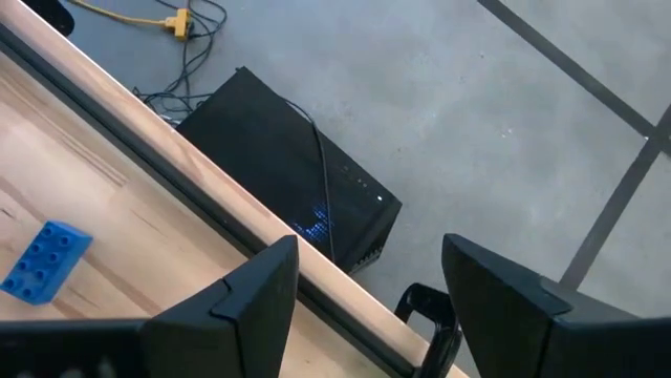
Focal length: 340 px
TCP correction for the blue block: 27 centimetres to the left, 12 centimetres down
